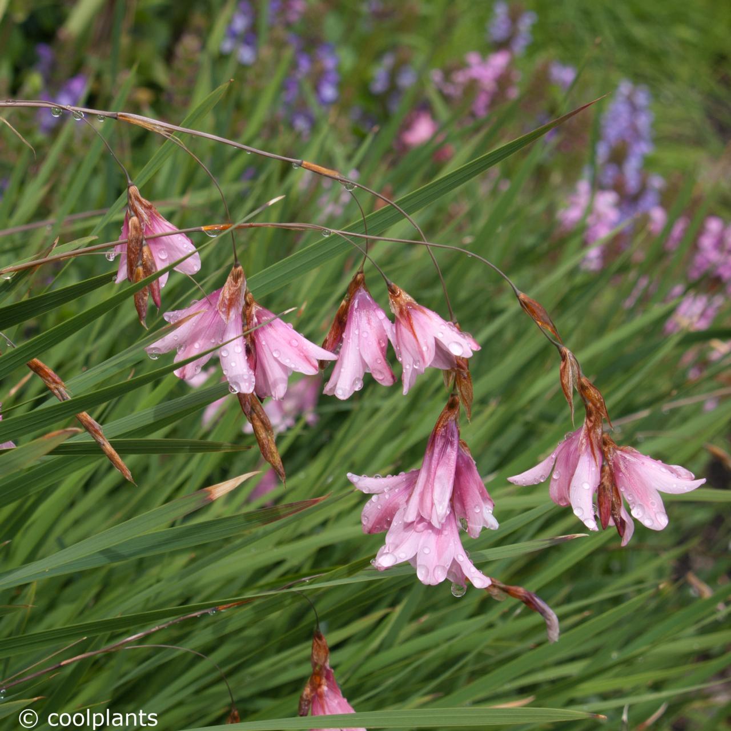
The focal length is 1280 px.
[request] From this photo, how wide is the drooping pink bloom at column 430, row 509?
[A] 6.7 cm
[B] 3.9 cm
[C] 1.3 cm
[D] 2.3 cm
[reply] [B] 3.9 cm
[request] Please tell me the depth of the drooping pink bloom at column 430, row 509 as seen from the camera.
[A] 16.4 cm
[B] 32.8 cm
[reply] [B] 32.8 cm
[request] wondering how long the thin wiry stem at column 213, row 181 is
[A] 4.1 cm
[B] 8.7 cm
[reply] [A] 4.1 cm
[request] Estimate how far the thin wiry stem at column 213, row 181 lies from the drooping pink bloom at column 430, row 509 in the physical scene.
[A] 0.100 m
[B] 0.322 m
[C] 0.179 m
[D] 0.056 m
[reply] [A] 0.100 m
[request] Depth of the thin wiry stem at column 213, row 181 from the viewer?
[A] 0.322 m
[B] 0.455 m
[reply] [A] 0.322 m
